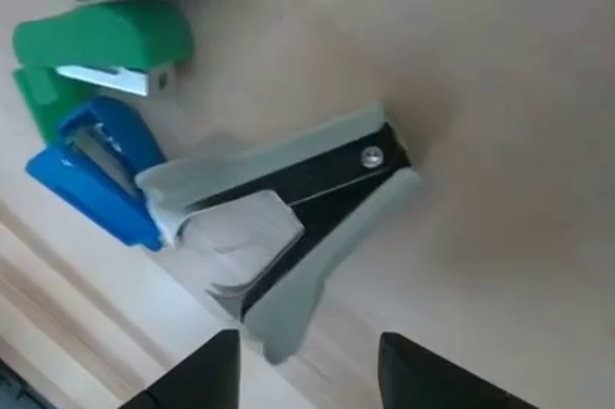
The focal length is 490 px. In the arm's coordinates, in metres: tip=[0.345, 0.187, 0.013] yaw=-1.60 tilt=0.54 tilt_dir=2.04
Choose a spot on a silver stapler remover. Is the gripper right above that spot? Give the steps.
Silver stapler remover: pixel (339, 173)
Where the gripper would land: (348, 293)
Gap right in the image ≈ 0.000 m
Gap up in the image ≈ 0.039 m
Image right, in the arm's axes = (cos(yaw), sin(yaw)) = (cos(-1.60), sin(-1.60)) = (-0.029, -1.000)
Image up, in the arm's axes = (-sin(yaw), cos(yaw)) = (1.000, -0.029)
Move = gap right × image right + gap up × image up = 0.000 × (-0.029, -1.000) + 0.039 × (1.000, -0.029) = (0.039, -0.001) m
Goal = tip + move = (0.345, 0.187) + (0.039, -0.001) = (0.384, 0.186) m
Length of the move = √(0.039² + (-0.001)²) = 0.039 m
Lined up (within 0.02 m)? 0.039 ≥ 0.02, so no
